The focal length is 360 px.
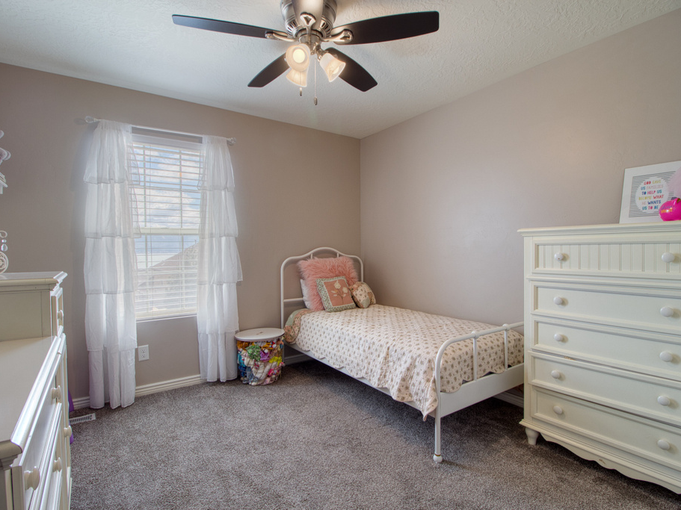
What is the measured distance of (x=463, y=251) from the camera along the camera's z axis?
308cm

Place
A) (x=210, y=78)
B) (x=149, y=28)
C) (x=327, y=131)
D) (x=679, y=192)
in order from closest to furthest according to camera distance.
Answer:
(x=679, y=192) → (x=149, y=28) → (x=210, y=78) → (x=327, y=131)

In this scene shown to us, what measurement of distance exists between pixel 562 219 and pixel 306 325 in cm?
219

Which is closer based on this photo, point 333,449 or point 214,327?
point 333,449

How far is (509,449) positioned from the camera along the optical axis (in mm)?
2101

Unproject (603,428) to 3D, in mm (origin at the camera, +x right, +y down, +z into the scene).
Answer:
(1364, 898, 1836)

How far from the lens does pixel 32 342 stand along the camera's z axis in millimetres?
1245

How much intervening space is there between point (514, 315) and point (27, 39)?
3728 mm

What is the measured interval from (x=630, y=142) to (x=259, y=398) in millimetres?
3096

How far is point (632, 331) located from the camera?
173 cm

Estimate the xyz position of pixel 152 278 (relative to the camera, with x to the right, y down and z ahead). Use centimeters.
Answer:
(-157, 19, 300)

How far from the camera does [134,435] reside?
7.58 feet

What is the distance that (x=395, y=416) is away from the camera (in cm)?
254

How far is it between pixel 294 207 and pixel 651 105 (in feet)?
9.33

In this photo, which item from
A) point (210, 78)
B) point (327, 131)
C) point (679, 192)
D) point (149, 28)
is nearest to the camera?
point (679, 192)

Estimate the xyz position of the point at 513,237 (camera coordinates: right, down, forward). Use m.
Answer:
(1.33, -0.13, 2.71)

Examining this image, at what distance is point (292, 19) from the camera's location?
1.77m

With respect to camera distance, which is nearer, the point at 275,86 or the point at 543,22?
the point at 543,22

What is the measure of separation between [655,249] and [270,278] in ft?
9.57

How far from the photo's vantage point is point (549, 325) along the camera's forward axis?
2.05 m

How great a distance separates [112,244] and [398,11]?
2.48 metres

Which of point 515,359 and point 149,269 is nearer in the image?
point 515,359

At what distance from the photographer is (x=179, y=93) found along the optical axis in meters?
2.99
